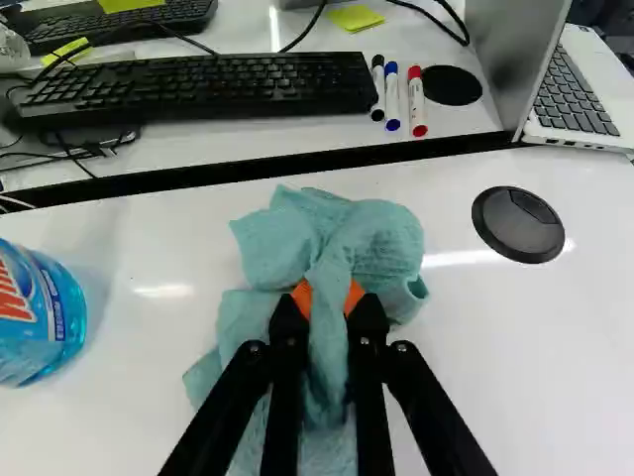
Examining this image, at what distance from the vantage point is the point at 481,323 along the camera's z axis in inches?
7.86

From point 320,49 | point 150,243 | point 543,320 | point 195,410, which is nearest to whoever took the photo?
point 195,410

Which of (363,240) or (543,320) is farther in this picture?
(543,320)

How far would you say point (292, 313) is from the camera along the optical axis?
127mm

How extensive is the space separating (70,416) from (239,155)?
0.27m

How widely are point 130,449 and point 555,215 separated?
1.392 ft

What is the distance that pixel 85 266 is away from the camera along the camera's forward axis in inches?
8.79

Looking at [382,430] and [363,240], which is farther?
[363,240]

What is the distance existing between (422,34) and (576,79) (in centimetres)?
23.3

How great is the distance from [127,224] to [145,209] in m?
0.02

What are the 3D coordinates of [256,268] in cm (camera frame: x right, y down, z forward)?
(-4.9, 1.4, 16.7)

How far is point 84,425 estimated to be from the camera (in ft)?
0.56

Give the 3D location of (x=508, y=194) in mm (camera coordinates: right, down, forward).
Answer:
(195, -56, 251)

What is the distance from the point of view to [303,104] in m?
0.28

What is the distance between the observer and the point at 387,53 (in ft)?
1.17

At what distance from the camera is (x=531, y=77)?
0.22 metres

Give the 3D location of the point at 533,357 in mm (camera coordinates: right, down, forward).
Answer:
(167, 88, 188)

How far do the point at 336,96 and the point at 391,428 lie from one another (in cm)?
32.7

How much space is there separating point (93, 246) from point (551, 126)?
51.6 centimetres

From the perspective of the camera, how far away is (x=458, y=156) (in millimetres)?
278

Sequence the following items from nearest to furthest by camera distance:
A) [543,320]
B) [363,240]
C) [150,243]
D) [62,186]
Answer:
[363,240], [543,320], [150,243], [62,186]

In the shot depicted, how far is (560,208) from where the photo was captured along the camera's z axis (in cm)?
24.6

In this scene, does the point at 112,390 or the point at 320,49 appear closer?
the point at 112,390
